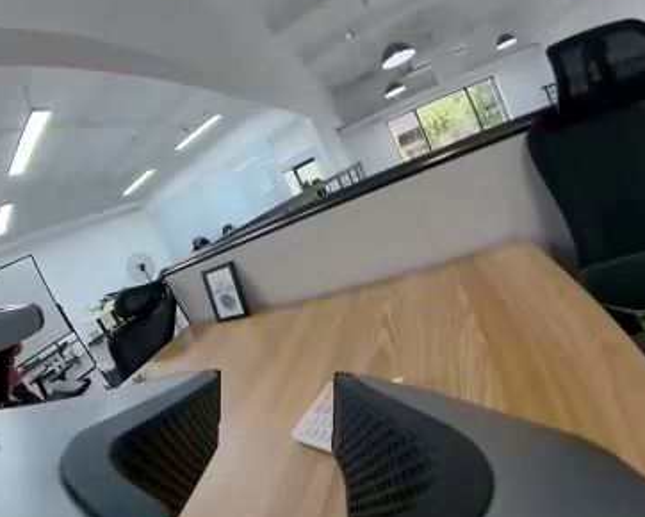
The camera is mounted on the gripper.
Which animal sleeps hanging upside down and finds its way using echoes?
A bat
Checking: how far is the calculator seen at column 318, row 419 from my camera right now (m)? Return JSON.
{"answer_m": 0.382}
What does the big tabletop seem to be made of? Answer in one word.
Wood
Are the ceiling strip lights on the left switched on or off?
Switched on
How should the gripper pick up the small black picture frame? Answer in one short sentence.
Grip it gently by the edges of its frame and avoid pressing on the front.
What is the distance between the camera and the surface at column 248, row 334 (m)? Return JSON.
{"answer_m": 0.778}
